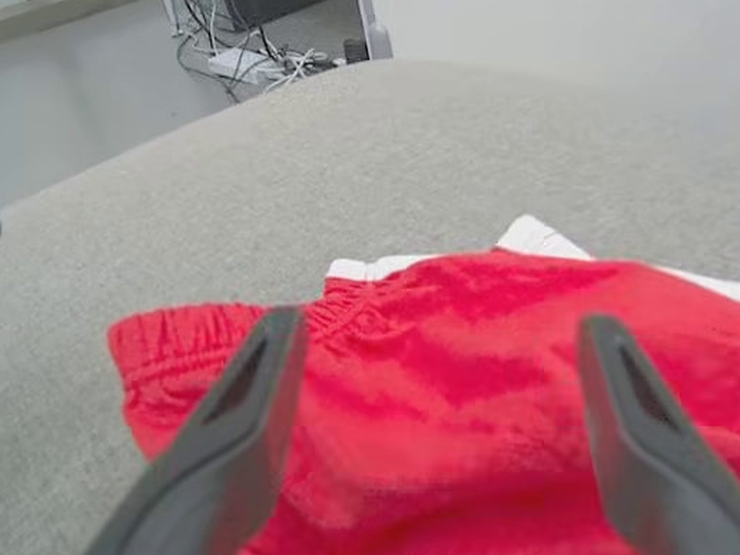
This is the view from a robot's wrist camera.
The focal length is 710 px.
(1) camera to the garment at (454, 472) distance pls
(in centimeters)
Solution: 12.9 centimeters
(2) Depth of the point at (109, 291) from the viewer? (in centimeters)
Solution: 31.7 centimeters
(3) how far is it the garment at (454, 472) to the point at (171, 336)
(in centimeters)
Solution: 9.1 centimeters
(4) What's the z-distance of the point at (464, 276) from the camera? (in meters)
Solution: 0.179 meters
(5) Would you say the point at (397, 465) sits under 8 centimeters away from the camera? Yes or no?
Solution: No
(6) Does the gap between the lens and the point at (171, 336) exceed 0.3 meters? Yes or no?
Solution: No
